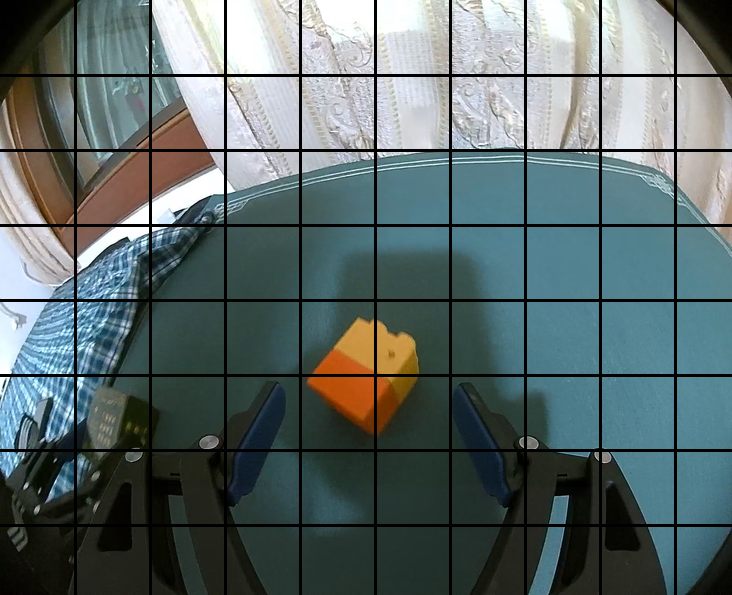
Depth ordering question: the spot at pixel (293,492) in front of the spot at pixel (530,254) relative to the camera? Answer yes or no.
yes
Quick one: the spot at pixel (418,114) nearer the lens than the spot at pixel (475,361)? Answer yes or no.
no
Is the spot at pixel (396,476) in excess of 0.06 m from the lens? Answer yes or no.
yes
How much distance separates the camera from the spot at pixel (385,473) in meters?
The camera is 0.11 m from the spot at pixel (385,473).
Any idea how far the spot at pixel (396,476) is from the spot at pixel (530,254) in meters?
About 0.17 m.
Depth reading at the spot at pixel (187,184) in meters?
Estimated at 0.39 m.
